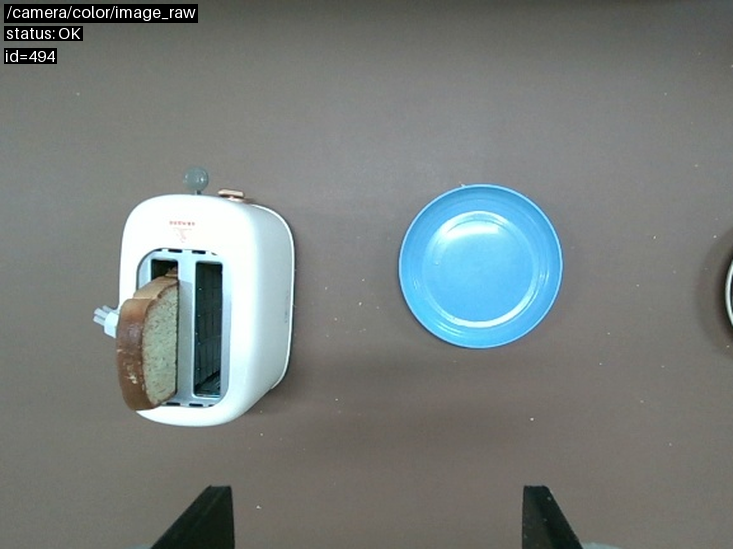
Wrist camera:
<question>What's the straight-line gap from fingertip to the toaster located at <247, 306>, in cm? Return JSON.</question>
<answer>{"estimate_cm": 33.8}</answer>
